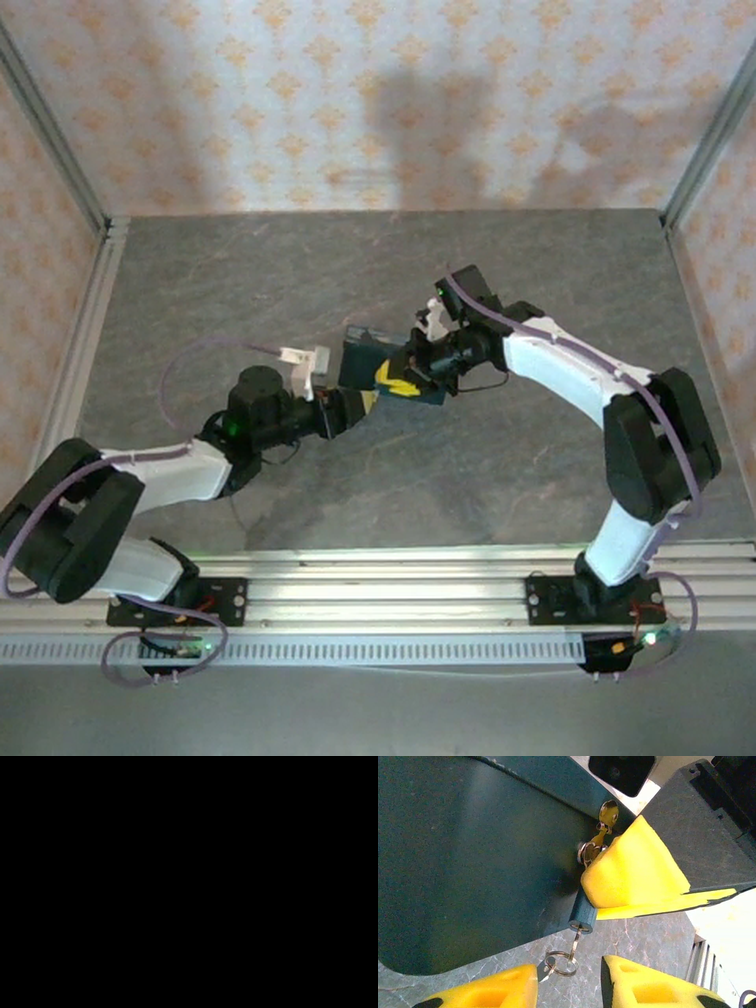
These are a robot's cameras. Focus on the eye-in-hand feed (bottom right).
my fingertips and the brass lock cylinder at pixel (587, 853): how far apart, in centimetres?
5.0 centimetres
